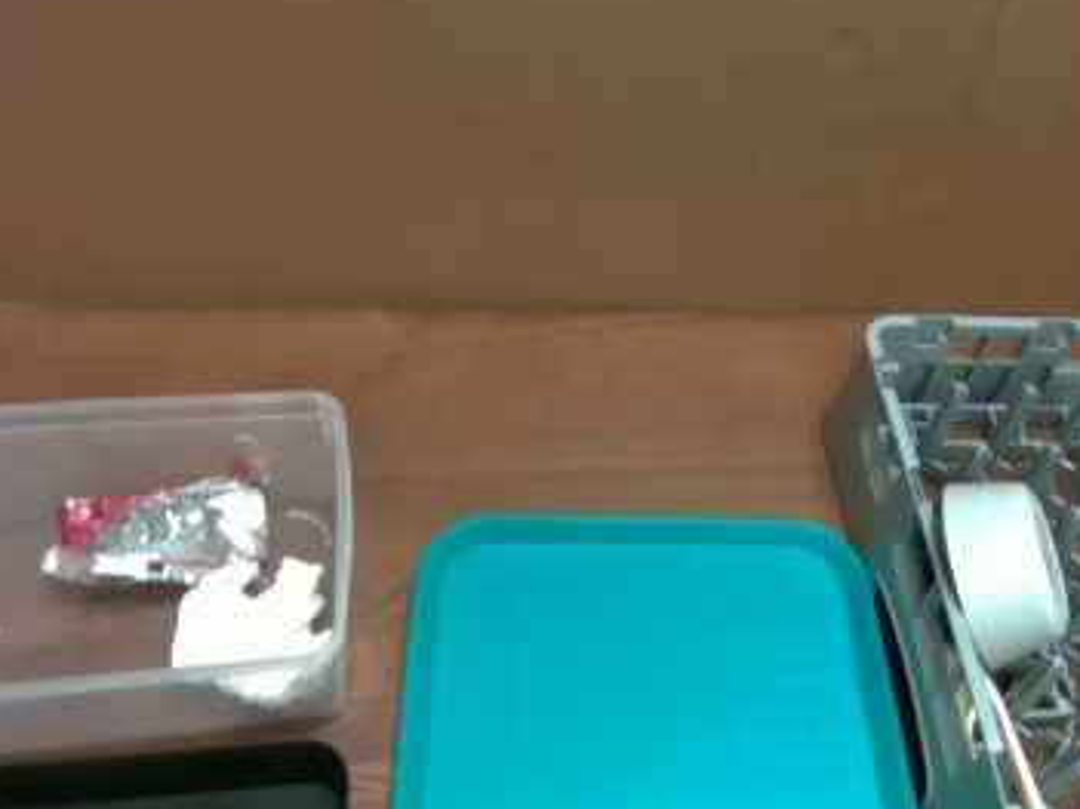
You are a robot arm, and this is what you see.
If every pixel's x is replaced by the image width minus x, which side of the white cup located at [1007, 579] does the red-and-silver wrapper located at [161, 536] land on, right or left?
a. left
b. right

b

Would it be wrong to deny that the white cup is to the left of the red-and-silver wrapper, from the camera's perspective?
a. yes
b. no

b

